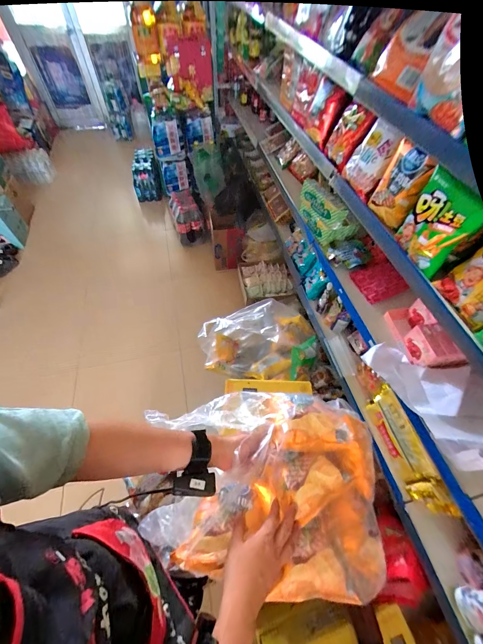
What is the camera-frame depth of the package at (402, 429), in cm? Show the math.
Edges: (383, 383), (436, 479)
True size across the view: about 34.0 cm
Apparent size = sqrt((436 - 383)^2 + (479 - 383)^2) = 110 px
Focal length: about 270 px
Depth = focal length * true size / apparent size = 270 * 34.0 / 110 = 83.5 cm
